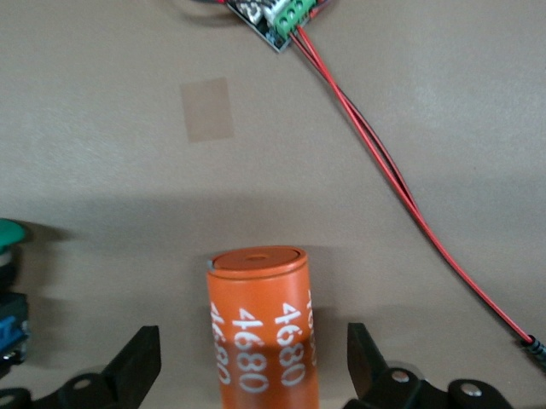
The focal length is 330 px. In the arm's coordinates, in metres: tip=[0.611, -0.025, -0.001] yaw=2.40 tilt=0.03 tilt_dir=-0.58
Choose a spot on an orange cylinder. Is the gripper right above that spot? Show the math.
Orange cylinder: at (260, 327)
Where the gripper would land: (254, 333)
Gap right in the image ≈ 0.006 m
Gap up in the image ≈ 0.019 m
Image right, in the arm's axes = (cos(yaw), sin(yaw)) = (cos(2.40), sin(2.40)) = (-0.737, 0.675)
Image up, in the arm's axes = (-sin(yaw), cos(yaw)) = (-0.675, -0.737)
Move = gap right * image right + gap up * image up = 0.006 * (-0.737, 0.675) + 0.019 * (-0.675, -0.737) = (-0.017, -0.010) m
Target = tip + move = (0.611, -0.025) + (-0.017, -0.010) = (0.594, -0.035) m
Length of the move = sqrt((-0.017)^2 + (-0.010)^2) = 0.01972 m
Lined up (within 0.02 m)? 0.01972 < 0.02, so yes
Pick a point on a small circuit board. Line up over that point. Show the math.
Small circuit board: at (281, 17)
Where the gripper would land: (254, 333)
Gap right in the image ≈ 0.015 m
Gap up in the image ≈ 0.147 m
Image right, in the arm's axes = (cos(yaw), sin(yaw)) = (cos(2.40), sin(2.40)) = (-0.737, 0.675)
Image up, in the arm's axes = (-sin(yaw), cos(yaw)) = (-0.675, -0.737)
Move = gap right * image right + gap up * image up = 0.015 * (-0.737, 0.675) + 0.147 * (-0.675, -0.737) = (-0.110, -0.098) m
Target = tip + move = (0.611, -0.025) + (-0.110, -0.098) = (0.501, -0.123) m
Length of the move = sqrt((-0.110)^2 + (-0.098)^2) = 0.147 m
Lined up to begin with (within 0.02 m)? 0.147 >= 0.02, so no
